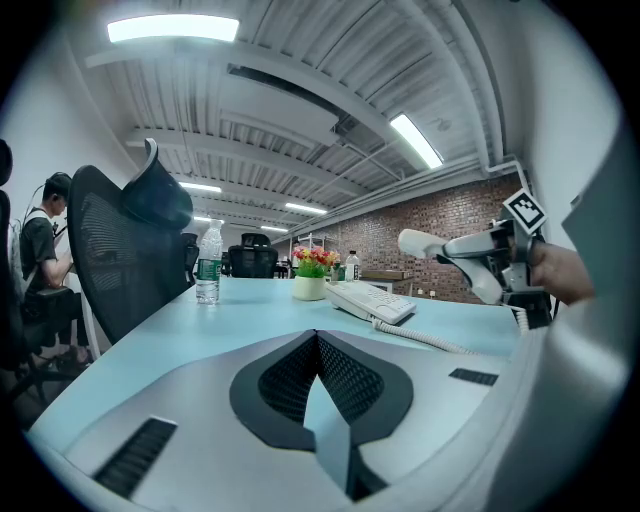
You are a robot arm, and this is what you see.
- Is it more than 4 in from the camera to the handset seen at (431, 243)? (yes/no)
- Yes.
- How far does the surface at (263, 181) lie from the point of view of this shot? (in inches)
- I'd estimate 138.5 in.
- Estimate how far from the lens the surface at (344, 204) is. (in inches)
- It's roughly 167.0 in from the lens.
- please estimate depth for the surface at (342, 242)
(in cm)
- 477.6 cm.
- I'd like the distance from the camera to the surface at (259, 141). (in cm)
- 217.6 cm from the camera.
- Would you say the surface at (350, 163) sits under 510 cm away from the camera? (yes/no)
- Yes.
